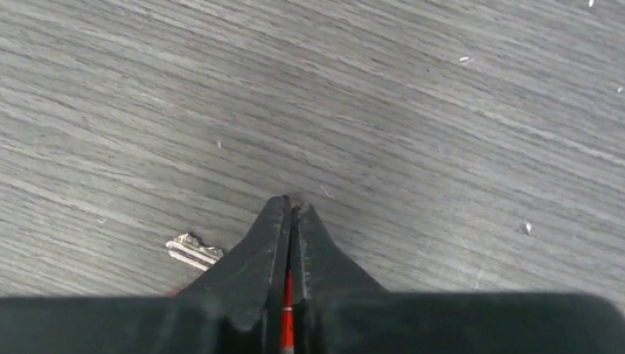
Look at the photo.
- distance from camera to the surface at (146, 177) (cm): 15.1
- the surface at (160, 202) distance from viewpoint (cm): 15.2
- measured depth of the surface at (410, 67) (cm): 15.1
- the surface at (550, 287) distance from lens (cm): 15.6
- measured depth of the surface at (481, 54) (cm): 15.2
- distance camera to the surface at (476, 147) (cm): 15.3
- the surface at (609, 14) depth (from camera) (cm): 15.2
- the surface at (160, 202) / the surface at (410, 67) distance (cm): 8.6
